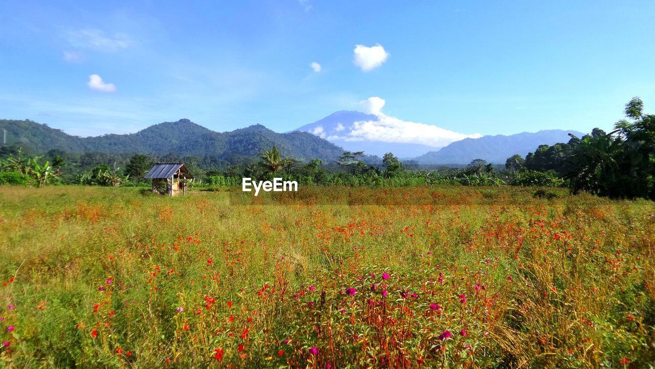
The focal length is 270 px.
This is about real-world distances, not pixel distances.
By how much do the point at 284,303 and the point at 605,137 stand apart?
20.6 m

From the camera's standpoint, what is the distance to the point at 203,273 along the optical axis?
3.57 m

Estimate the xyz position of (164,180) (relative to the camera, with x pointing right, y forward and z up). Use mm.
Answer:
(-11061, 18578, 294)

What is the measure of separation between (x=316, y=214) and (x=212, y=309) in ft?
17.2

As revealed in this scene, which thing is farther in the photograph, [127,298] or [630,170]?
[630,170]

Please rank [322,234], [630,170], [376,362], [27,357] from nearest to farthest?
[376,362]
[27,357]
[322,234]
[630,170]

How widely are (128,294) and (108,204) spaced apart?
7.76m

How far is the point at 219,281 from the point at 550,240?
5.02 meters

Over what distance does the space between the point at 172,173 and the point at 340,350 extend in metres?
18.7

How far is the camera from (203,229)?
5648mm

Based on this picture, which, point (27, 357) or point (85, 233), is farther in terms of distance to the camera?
point (85, 233)

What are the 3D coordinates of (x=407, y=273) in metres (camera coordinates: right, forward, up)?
(0.72, 2.46, -0.79)

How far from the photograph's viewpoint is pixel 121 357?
222 centimetres

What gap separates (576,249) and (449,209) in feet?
17.1

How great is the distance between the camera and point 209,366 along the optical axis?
1.81 meters

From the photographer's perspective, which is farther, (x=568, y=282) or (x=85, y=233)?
(x=85, y=233)

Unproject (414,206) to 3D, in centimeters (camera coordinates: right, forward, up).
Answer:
(307, 966, -78)

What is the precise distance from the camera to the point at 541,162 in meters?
41.4

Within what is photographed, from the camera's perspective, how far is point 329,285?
7.73 feet

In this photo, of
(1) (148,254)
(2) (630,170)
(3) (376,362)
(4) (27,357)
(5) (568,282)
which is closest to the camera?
(3) (376,362)

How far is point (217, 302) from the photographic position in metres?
2.77

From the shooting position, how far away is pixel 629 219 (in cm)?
579

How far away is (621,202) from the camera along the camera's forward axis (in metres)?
8.28
